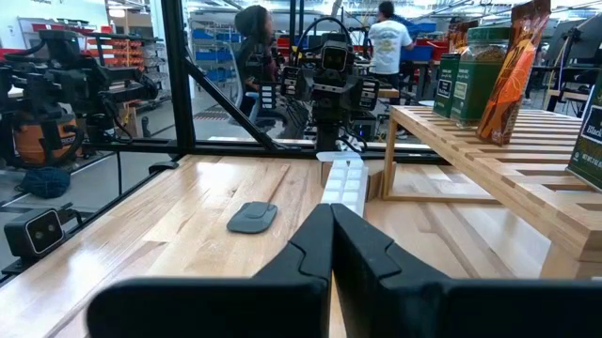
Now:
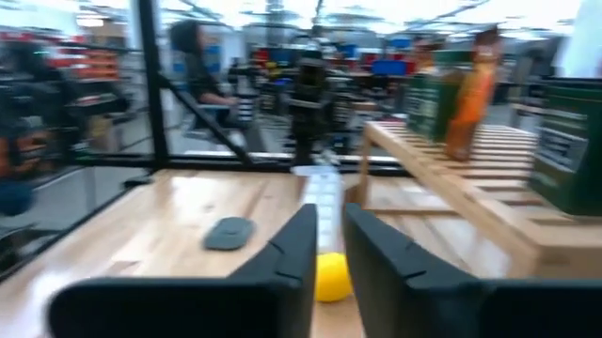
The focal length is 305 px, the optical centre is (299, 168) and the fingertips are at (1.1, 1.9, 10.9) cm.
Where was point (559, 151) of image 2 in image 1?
out of view
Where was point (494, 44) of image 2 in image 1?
[534, 19]
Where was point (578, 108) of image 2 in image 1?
out of view
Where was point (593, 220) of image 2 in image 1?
out of view
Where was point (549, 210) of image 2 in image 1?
[597, 195]
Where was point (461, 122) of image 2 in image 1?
[497, 104]
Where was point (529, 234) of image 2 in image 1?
[577, 218]
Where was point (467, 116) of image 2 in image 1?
[505, 98]
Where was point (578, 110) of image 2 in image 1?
out of view
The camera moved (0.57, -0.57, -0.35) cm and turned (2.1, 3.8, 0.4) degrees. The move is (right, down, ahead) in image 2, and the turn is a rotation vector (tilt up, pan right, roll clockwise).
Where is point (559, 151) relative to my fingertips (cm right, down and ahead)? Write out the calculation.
Same point in image 1: out of view, so can't triangulate
Depth by eye ≈ 19.8 cm
Right of the camera = (x − centre x) × depth / focal length = (559 − 299) × 19.8 / 305 = 16.9 cm
Down from the camera = (y − centre y) × depth / focal length = (151 − 168) × 19.8 / 305 = -1.1 cm
From the fingertips = (right, down, depth) − fingertips = (16.9, -1.1, 19.8) − (1.1, 1.9, 10.9) = (15.8, -3.0, 8.9) cm
Between the fingers? no
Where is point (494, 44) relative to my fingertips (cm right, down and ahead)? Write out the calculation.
Same point in image 1: (534, 19)
Lens distortion: small
Corrected for the turn = (534, 19) rotated by (-2.1, -3.8, -0.4) degrees = (499, 38)
Shift in y = 38 − 44 = -6 px, too small to triangulate
Depth by eye ≈ 27.5 cm
Right of the camera ≈ 17.7 cm
Down from the camera ≈ -11.3 cm
From the fingertips = (right, down, depth) − fingertips = (17.7, -11.3, 27.5) − (1.1, 1.9, 10.9) = (16.6, -13.2, 16.6) cm
Between the fingers? no
